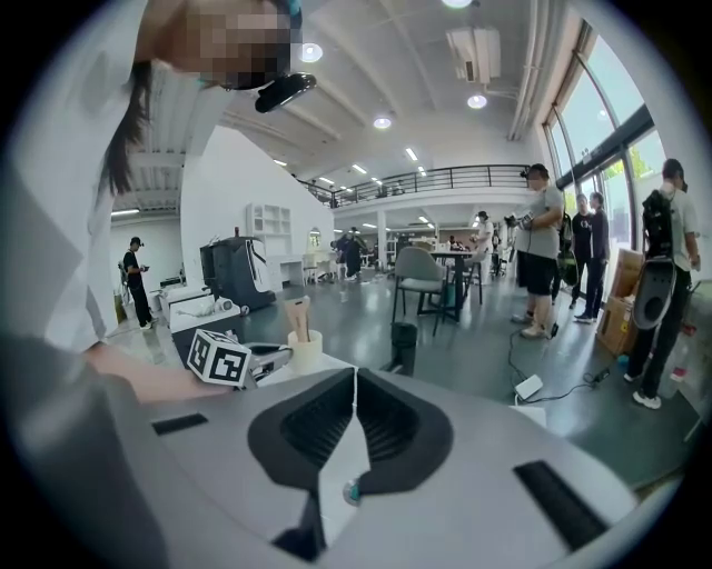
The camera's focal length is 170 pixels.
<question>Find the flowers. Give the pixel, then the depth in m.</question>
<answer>no flowers in this image</answer>
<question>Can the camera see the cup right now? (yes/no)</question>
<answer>yes</answer>
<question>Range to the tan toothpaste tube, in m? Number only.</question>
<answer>no tan toothpaste tube visible</answer>
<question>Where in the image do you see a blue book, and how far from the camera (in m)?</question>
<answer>not in this picture</answer>
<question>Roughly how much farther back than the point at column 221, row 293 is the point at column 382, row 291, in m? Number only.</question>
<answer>1.20</answer>
